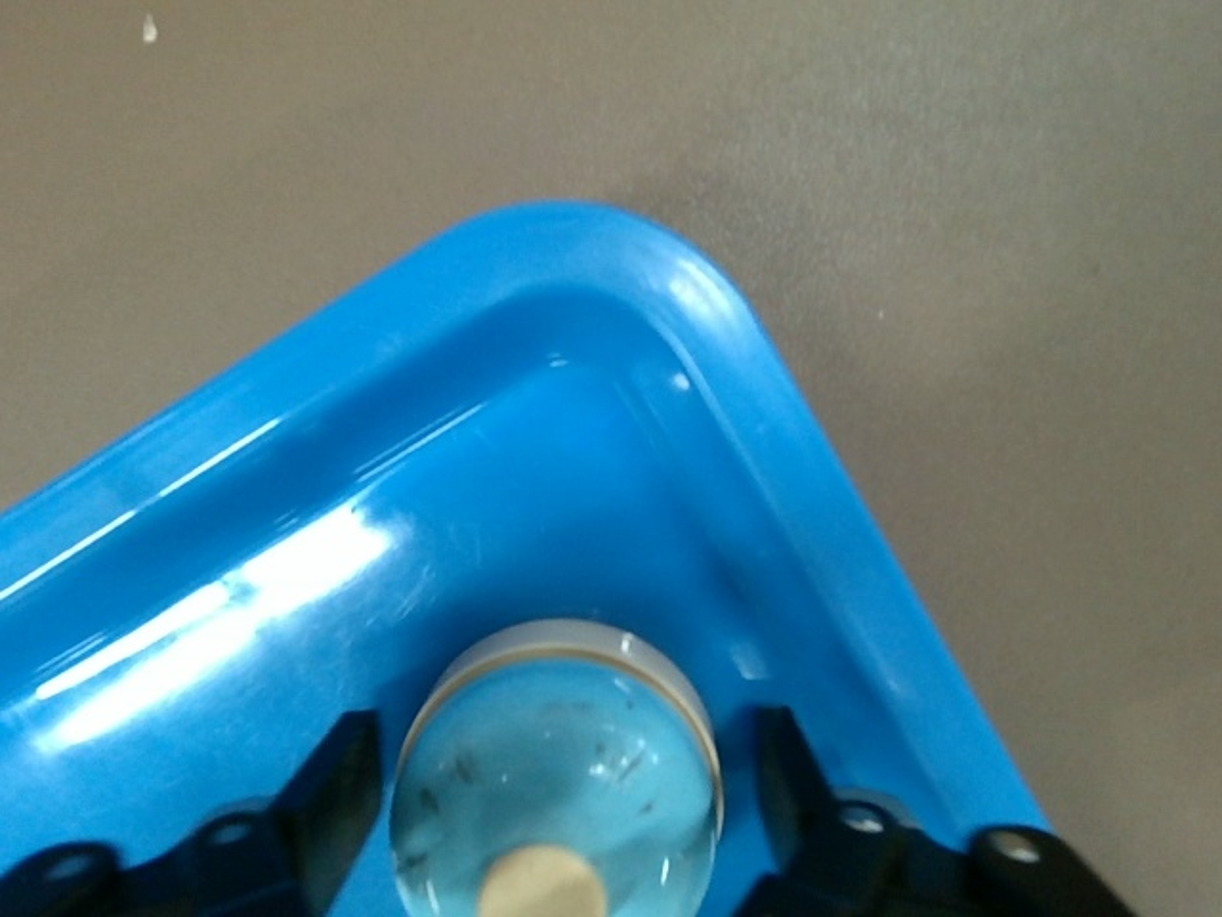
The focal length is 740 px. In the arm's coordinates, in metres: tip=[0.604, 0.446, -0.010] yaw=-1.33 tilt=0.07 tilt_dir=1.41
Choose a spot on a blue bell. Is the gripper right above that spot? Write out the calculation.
Blue bell: pixel (560, 767)
Where the gripper would land: (566, 730)
Gap right in the image ≈ 0.005 m
Gap up in the image ≈ 0.015 m (measured parallel to the ground, though from here the point appears below the landing spot)
Image right, in the arm's axes = (cos(yaw), sin(yaw)) = (cos(-1.33), sin(-1.33)) = (0.238, -0.971)
Image up, in the arm's axes = (-sin(yaw), cos(yaw)) = (0.971, 0.238)
Move = gap right × image right + gap up × image up = 0.005 × (0.238, -0.971) + 0.015 × (0.971, 0.238) = (0.016, -0.001) m
Goal = tip + move = (0.604, 0.446) + (0.016, -0.001) = (0.620, 0.445) m
Length of the move = √(0.016² + (-0.001)²) = 0.016 m
Lined up (within 0.02 m)? 0.016 < 0.02, so yes
